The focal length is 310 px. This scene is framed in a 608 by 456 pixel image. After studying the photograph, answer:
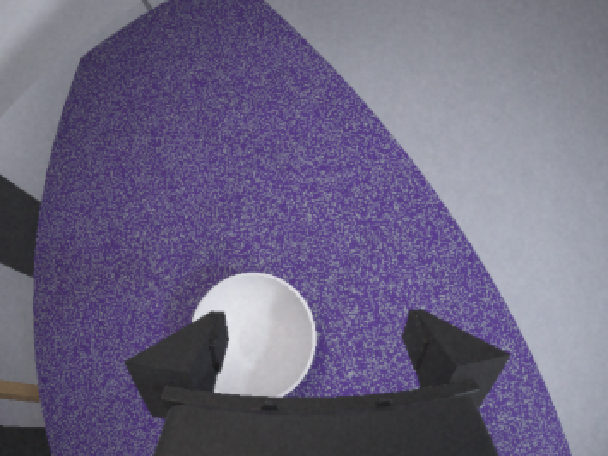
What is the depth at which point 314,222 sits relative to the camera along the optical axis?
1.252ft

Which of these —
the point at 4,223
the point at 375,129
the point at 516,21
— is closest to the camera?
the point at 375,129

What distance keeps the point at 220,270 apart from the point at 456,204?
0.88 meters

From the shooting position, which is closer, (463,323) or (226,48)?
(463,323)

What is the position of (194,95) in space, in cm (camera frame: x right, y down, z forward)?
(-21.9, -26.5, 55.0)

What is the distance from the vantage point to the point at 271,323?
0.34 meters

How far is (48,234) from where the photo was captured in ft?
1.65

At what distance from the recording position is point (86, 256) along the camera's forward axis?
1.473 ft

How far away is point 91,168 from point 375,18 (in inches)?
68.55

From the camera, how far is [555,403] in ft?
2.09

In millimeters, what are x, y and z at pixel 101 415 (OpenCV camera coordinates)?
(-289, 285, 327)

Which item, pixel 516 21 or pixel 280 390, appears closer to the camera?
pixel 280 390

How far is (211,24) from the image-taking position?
68.1cm

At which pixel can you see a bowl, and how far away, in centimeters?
(262, 335), 33.5 centimeters

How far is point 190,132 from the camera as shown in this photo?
503 mm

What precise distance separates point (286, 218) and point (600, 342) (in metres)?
1.14

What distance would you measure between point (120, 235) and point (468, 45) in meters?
1.74

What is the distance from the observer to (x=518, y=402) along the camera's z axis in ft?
0.79
